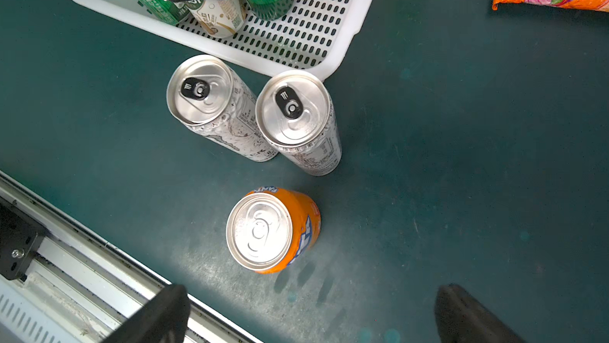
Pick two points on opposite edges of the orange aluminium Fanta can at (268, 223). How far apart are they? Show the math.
Actual size ≈ 6.1 cm
Edges: (246, 195), (296, 257)
Size in pixels = √((296 − 246)² + (257 − 195)²) = 80 px
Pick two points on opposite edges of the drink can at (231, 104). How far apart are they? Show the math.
Actual size ≈ 5.1 cm
Edges: (204, 136), (248, 87)
Size in pixels = √((248 − 204)² + (136 − 87)²) = 66 px
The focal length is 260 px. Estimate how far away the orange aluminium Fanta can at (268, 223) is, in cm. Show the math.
Distance from the camera = focal length × actual size ÷ size in pixels = 260 × 6.1 ÷ 80 = 19.8 cm
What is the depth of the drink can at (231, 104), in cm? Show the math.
Distance from the camera = focal length × actual size ÷ size in pixels = 260 × 5.1 ÷ 66 = 20.1 cm
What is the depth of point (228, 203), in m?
0.333
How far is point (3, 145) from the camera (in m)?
0.404
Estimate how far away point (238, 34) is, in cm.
37.9
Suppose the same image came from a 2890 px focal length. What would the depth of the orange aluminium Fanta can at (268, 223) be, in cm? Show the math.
Distance from the camera = focal length × actual size ÷ size in pixels = 2890 × 6.1 ÷ 80 = 220.4 cm
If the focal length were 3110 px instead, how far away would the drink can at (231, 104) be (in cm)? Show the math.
Distance from the camera = focal length × actual size ÷ size in pixels = 3110 × 5.1 ÷ 66 = 240.3 cm
